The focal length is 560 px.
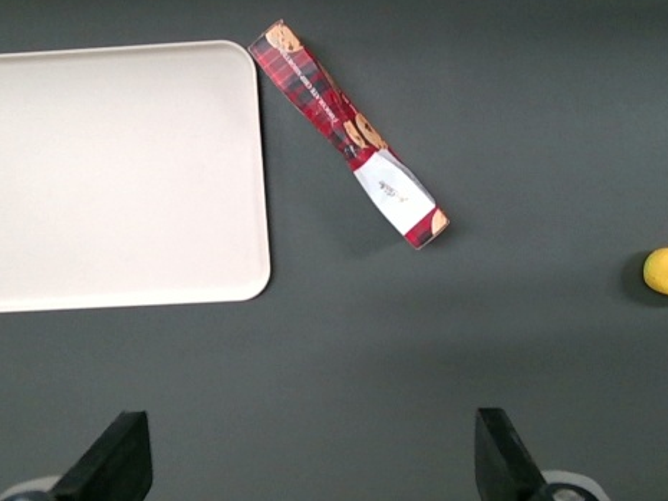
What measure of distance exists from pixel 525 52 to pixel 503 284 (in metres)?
0.22

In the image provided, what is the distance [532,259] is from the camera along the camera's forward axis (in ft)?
1.76

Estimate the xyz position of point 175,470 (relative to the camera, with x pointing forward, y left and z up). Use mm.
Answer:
(586, 163, -227)

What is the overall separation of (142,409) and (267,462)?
139 millimetres

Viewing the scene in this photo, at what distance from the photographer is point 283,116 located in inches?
20.84

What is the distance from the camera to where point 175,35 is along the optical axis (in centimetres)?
52.5

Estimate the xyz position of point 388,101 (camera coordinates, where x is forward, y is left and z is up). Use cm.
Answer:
(52.1, -5.2, 14.1)

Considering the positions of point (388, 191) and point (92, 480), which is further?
point (388, 191)

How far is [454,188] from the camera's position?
0.53 metres

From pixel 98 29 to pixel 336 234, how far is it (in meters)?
0.30

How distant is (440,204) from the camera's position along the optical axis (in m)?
0.53

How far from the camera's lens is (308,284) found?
551mm

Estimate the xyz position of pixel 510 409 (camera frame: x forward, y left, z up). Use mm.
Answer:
(562, -179, -161)

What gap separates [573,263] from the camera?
1.759 ft

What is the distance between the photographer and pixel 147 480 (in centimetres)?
15.2

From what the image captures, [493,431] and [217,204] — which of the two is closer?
[493,431]

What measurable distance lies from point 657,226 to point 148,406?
53.5cm

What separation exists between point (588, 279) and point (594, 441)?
0.17 m

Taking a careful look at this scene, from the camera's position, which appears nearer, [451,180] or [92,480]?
[92,480]

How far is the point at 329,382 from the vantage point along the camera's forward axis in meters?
0.56

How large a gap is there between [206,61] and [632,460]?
58.4 cm
